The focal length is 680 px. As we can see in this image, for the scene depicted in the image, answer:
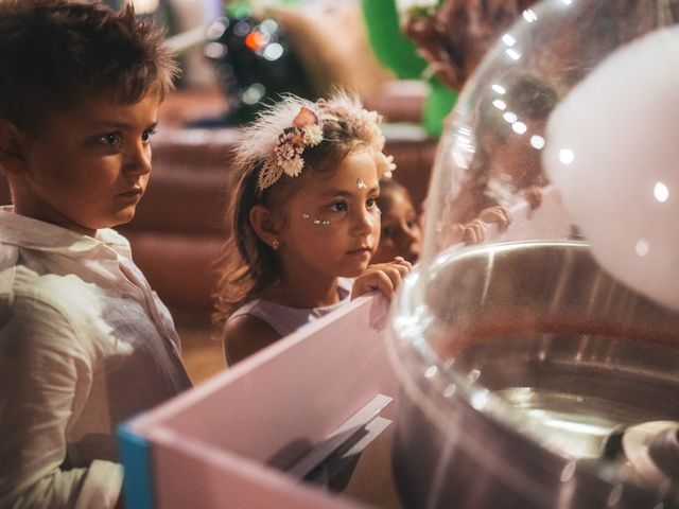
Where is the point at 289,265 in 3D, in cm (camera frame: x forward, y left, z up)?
(88, 7, -1)

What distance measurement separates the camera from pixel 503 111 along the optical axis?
62cm

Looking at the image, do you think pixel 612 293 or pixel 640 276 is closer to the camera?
pixel 640 276

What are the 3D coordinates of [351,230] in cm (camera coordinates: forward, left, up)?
(80, -1, 3)

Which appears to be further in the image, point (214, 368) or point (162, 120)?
point (162, 120)

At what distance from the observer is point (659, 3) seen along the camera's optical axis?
2.04 feet

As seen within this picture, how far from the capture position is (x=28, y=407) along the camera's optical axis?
1.86 feet

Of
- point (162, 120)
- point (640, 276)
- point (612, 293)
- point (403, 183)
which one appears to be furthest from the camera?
point (162, 120)

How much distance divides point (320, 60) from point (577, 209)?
2.13m

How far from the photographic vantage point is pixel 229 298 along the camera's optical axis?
38.2 inches

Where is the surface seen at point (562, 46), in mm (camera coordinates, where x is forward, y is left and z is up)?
(620, -205, 191)

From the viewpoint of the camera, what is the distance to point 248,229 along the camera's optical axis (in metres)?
0.91

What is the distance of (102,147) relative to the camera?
0.65 meters

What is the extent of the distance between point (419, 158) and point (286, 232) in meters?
0.95

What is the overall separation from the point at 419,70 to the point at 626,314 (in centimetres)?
142

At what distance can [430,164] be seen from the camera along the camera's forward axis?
1729 mm

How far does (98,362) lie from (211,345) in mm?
1365

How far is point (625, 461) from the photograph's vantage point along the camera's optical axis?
1.43 feet

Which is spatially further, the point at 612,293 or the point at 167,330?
the point at 167,330

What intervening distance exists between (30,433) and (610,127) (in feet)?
1.71

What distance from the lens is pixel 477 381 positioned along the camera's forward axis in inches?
21.6

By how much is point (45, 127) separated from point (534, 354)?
498mm

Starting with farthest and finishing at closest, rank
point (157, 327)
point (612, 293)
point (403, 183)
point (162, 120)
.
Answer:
point (162, 120) > point (403, 183) > point (157, 327) > point (612, 293)
